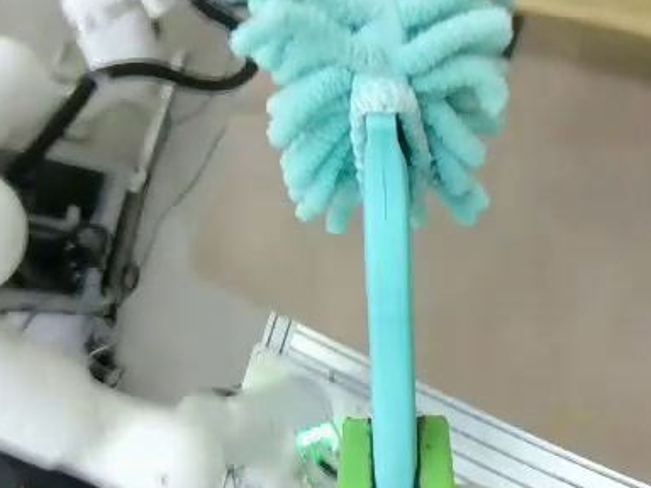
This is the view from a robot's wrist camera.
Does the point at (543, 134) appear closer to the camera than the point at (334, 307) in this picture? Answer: yes
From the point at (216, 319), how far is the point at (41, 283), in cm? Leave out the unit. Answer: 71.0
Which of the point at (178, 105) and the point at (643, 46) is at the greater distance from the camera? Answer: point at (178, 105)
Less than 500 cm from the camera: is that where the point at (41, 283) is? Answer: yes
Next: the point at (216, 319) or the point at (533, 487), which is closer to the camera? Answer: point at (533, 487)
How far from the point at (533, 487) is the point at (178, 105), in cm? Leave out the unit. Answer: 197.5
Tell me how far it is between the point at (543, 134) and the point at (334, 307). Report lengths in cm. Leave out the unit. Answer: 33.7
